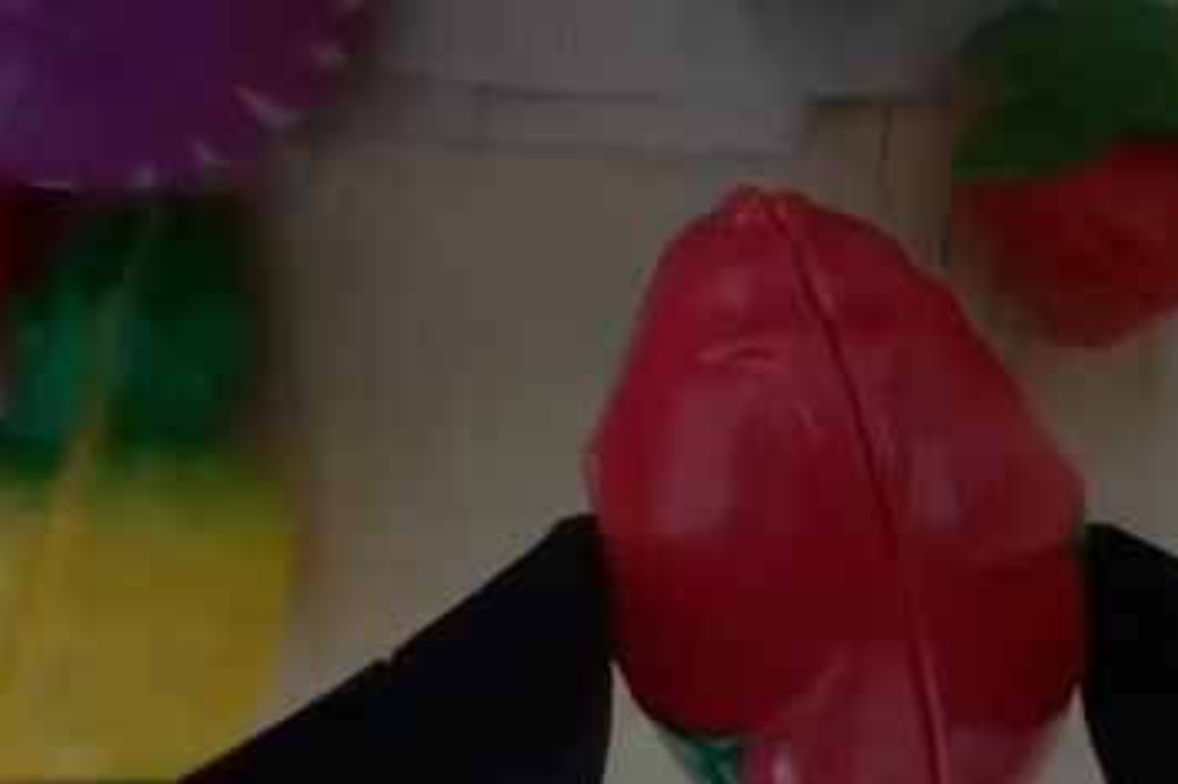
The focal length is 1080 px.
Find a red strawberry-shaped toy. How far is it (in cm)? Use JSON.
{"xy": [835, 588], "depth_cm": 8.7}
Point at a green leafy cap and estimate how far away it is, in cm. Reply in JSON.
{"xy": [1112, 75], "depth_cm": 10.1}
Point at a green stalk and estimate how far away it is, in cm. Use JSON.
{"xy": [171, 348], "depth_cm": 12.1}
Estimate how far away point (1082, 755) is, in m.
0.15
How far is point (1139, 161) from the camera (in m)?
0.10
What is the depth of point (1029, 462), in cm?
9.2
